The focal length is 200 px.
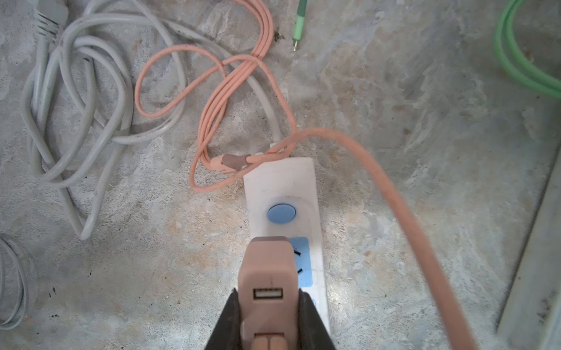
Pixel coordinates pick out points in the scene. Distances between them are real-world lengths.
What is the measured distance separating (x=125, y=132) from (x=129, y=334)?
0.624 feet

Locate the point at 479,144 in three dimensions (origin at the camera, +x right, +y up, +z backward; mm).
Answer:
(148, 21, -159)

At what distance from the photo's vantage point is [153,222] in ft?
0.616

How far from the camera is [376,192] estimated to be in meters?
0.167

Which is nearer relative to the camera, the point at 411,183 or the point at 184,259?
the point at 411,183

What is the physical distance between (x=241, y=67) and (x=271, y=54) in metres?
0.027

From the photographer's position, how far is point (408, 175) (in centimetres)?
16.4

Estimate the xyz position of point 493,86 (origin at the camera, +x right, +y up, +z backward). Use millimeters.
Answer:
(155, 59, -157)

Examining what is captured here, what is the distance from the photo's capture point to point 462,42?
159 mm

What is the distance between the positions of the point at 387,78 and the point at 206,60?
0.495 feet

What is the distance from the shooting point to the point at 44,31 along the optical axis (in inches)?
6.89

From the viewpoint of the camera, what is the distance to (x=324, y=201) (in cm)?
17.0

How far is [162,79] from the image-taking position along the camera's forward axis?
18.5 centimetres

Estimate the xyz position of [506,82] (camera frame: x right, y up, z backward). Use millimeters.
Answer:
(162, 62, -157)

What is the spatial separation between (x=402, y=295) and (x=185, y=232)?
0.639ft

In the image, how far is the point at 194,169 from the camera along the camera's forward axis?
180 mm

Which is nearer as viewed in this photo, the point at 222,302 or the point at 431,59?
the point at 431,59

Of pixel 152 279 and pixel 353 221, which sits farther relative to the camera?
pixel 152 279

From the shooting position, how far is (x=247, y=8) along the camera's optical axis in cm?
17.6

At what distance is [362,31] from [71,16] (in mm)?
268

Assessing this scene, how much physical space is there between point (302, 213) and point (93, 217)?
20.1 centimetres
